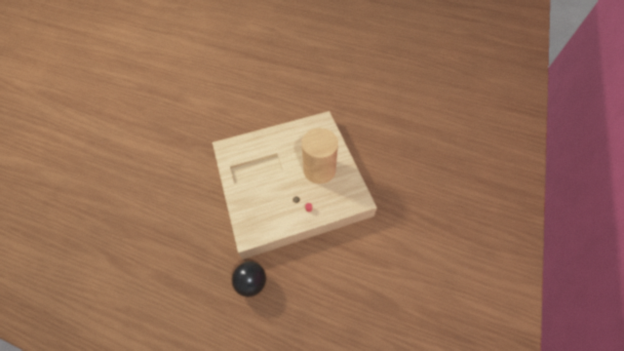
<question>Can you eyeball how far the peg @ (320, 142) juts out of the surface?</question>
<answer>Approximately 2.4 inches.</answer>
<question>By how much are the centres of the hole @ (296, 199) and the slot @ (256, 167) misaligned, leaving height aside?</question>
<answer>Approximately 2.9 inches.</answer>
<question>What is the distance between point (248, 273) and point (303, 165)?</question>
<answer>Approximately 5.9 inches.</answer>
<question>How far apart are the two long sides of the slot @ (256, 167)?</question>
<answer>Approximately 1.2 inches.</answer>
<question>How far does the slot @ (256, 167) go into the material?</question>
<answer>Approximately 0.3 inches.</answer>
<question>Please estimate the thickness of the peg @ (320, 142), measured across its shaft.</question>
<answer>Approximately 1.7 inches.</answer>
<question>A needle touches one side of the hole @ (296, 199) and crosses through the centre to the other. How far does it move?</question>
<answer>Approximately 0.4 inches.</answer>
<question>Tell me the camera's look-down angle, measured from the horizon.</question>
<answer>Approximately 59°.</answer>
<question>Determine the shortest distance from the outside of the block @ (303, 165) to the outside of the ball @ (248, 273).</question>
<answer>Approximately 0.5 inches.</answer>
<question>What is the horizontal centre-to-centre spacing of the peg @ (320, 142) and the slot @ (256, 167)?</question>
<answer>Approximately 3.4 inches.</answer>
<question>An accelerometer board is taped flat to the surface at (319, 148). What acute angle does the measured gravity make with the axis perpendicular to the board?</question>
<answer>Approximately 0°.</answer>
